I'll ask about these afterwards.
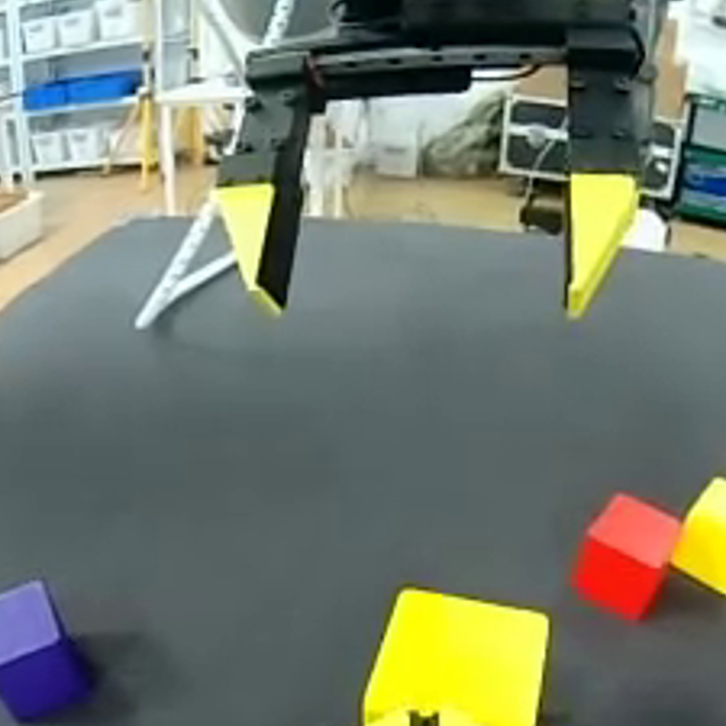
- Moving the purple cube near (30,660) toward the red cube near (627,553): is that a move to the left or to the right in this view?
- right
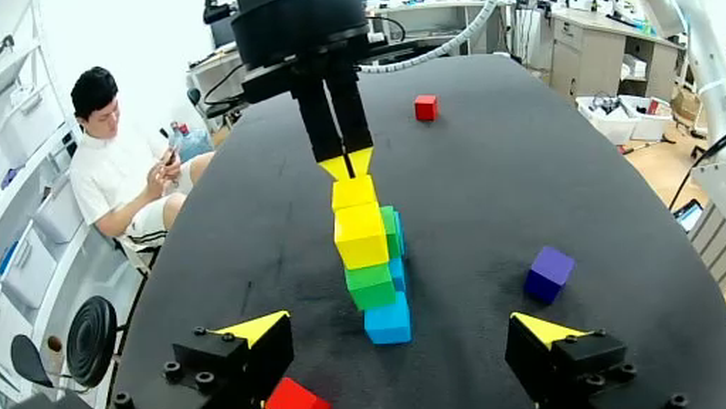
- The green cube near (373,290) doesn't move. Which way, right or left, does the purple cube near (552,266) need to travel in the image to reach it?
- left
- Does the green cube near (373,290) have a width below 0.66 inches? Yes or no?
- no
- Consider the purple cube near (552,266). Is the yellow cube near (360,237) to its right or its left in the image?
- left
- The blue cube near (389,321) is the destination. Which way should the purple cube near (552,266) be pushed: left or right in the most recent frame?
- left
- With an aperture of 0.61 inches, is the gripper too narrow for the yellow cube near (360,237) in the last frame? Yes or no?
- yes
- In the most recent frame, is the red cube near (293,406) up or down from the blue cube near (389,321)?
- down
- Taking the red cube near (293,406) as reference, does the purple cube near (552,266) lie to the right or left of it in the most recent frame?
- right
